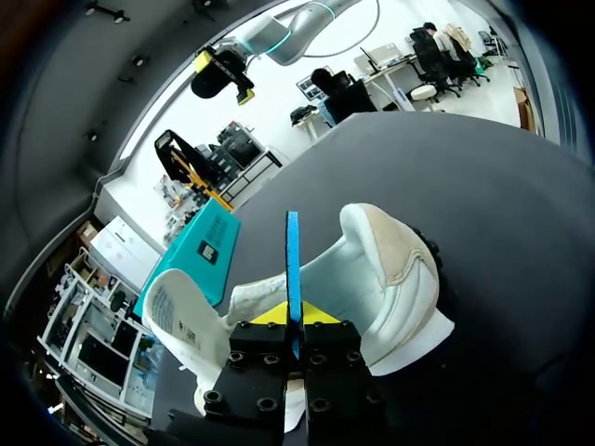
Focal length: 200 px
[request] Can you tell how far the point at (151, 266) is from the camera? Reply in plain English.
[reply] 246 centimetres or so.
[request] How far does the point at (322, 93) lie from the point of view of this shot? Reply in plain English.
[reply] Maybe 240 centimetres.
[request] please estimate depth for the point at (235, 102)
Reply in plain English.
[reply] Approximately 241 centimetres.
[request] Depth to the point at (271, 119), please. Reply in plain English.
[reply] It's roughly 259 centimetres from the lens.
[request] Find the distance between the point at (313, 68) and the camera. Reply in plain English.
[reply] The camera is 226 centimetres from the point at (313, 68).
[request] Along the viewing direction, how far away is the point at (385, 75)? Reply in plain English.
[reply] That's 195 centimetres.
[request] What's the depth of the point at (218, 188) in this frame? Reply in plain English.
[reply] It's 259 centimetres away.
